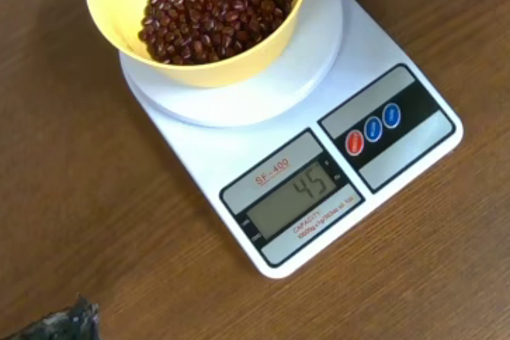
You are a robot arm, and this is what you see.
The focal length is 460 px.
Is the gripper going to be short of the white scale at (302, 144) even after moving 45cm in the direction it points? Yes or no? No.
Looking at the image, how far left or right of the fingertips is the white scale at (302, 144)? (in cm) left: 0.8
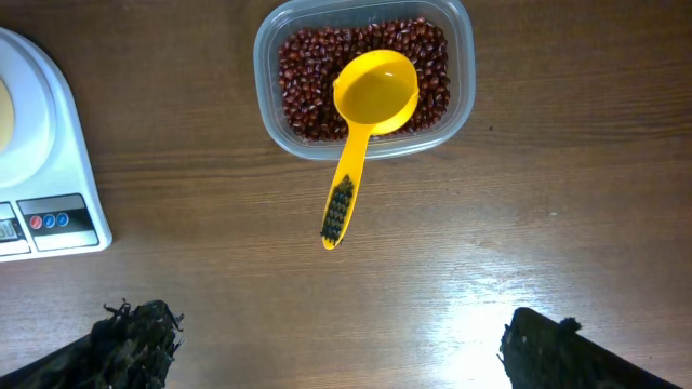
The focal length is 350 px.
Is the gripper going to be short of the yellow scoop at (375, 84) even after moving 41cm in the direction it points? Yes or no? No.
Looking at the image, how far left or right of the fingertips is the white scale at (54, 225)? (in cm) left: 29.0
